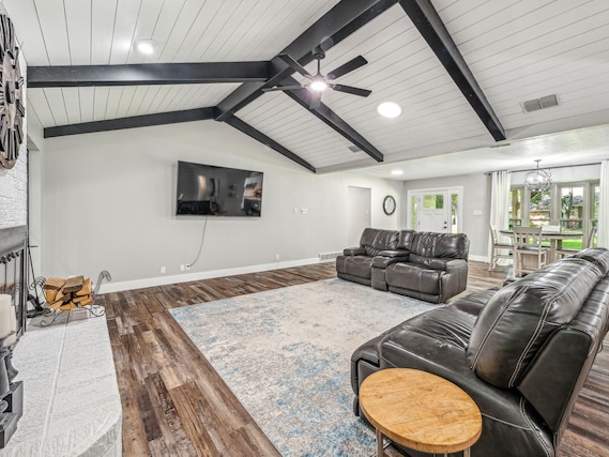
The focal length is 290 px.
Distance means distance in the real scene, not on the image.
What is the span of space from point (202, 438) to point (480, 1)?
12.7 ft

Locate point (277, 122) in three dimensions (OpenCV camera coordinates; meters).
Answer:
(-0.49, -1.97, 5.41)

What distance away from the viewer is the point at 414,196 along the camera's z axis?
9.24 metres

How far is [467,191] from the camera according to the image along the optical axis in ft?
26.1

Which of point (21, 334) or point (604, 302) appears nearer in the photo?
point (604, 302)

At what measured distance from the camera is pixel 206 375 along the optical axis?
2284 millimetres

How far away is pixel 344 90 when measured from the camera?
3.17m

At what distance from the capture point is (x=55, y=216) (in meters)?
4.16

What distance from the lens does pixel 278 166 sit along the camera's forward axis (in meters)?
6.53

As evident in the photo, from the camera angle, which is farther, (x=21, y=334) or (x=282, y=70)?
(x=282, y=70)

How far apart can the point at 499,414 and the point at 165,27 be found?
3.38 m

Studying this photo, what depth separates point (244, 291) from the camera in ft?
15.2

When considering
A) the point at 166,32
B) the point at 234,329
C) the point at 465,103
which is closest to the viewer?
the point at 166,32

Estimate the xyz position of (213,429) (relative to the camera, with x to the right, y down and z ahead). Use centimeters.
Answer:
(-53, 118, 172)

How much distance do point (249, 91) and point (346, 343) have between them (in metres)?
3.50

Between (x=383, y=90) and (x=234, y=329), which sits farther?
(x=383, y=90)

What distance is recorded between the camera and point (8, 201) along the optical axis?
68.6 inches

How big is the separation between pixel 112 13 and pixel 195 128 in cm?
330

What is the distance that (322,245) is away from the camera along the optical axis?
294 inches

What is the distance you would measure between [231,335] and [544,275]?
2.62 m

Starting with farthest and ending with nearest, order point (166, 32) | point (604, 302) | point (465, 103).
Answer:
1. point (465, 103)
2. point (166, 32)
3. point (604, 302)

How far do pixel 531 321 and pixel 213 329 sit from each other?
9.31ft

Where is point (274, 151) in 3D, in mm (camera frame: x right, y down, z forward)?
(-655, -1698, 6433)
